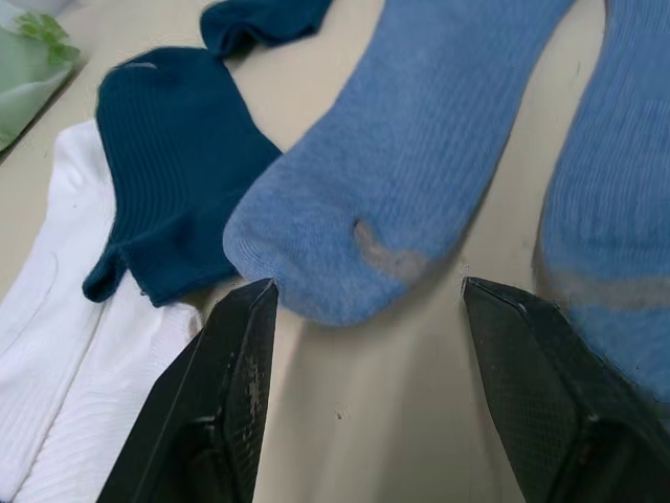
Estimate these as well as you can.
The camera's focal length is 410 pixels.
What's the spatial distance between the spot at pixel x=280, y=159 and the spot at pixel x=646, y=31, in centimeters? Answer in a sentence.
From the spot at pixel x=280, y=159 to the spot at pixel x=646, y=31 it is 11.7 centimeters.
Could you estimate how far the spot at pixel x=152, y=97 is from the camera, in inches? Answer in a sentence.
The spot at pixel x=152, y=97 appears at a camera distance of 9.0 inches.
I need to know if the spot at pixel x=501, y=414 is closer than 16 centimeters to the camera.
yes
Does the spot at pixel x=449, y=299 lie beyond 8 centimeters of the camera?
yes
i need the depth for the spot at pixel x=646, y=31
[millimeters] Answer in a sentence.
The spot at pixel x=646, y=31 lies at roughly 122 millimeters from the camera.
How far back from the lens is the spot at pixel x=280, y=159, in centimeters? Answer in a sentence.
The camera is separated from the spot at pixel x=280, y=159 by 13.3 centimeters.
